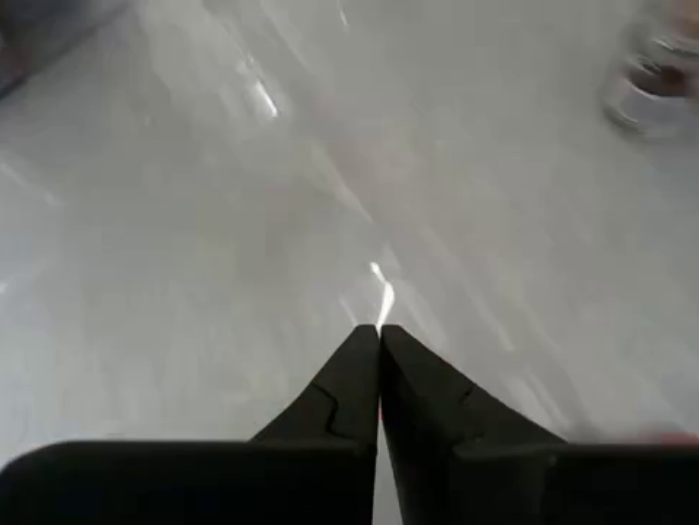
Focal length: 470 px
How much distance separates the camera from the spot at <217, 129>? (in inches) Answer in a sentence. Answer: The spot at <217, 129> is at a depth of 10 in.
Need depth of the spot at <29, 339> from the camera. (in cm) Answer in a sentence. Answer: The estimated depth of the spot at <29, 339> from the camera is 25 cm.
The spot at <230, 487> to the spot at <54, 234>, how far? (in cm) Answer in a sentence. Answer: The spot at <54, 234> lies at a distance from the spot at <230, 487> of about 28 cm.
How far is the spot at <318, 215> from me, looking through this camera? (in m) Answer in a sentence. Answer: The distance between the lens and the spot at <318, 215> is 0.23 m.
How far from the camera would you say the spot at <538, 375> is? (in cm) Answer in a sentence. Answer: The depth of the spot at <538, 375> is 19 cm.
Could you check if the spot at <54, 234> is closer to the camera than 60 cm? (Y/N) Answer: Y
